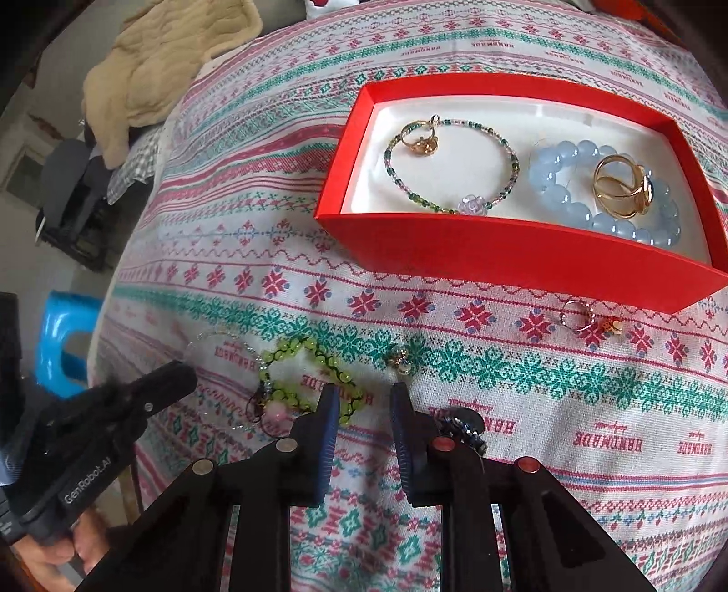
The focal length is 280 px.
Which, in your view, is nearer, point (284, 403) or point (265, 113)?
point (284, 403)

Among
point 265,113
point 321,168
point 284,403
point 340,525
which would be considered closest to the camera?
point 340,525

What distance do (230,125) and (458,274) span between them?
0.978ft

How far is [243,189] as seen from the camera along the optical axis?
0.187 m

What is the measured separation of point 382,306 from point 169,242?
0.212 m

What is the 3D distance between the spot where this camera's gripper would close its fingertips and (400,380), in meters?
0.018

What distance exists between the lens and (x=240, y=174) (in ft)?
0.641

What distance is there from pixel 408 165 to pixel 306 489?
0.129 m

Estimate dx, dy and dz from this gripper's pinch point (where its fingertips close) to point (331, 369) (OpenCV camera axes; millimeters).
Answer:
(-19, -11, 13)

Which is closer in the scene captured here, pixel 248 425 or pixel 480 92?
pixel 480 92

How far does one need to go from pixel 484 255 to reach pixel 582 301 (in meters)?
0.059

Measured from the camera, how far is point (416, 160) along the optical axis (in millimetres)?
111

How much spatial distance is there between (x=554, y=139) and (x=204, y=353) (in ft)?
0.792

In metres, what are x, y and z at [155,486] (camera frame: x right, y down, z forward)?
(-0.184, 0.145, 0.161)

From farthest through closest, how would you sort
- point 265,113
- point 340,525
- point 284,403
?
point 265,113, point 284,403, point 340,525

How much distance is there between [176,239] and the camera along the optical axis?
0.667 ft

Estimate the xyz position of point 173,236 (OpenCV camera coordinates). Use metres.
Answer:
(-0.178, -0.078, 0.208)

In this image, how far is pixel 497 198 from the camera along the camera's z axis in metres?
0.095

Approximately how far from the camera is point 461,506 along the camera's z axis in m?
0.051

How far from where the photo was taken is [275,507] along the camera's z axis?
0.053m

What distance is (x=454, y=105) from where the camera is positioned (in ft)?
0.348

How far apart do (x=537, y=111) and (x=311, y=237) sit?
145 mm

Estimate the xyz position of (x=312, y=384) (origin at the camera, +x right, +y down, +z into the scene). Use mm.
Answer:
(-28, 34, 144)

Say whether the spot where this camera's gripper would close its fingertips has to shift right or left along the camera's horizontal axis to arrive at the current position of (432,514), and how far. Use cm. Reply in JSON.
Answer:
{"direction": "right", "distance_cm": 2.9}

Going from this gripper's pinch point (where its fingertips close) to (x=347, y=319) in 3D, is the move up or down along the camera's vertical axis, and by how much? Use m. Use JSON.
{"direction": "up", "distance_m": 0.037}

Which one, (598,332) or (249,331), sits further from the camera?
(249,331)

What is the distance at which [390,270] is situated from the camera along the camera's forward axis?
141 mm
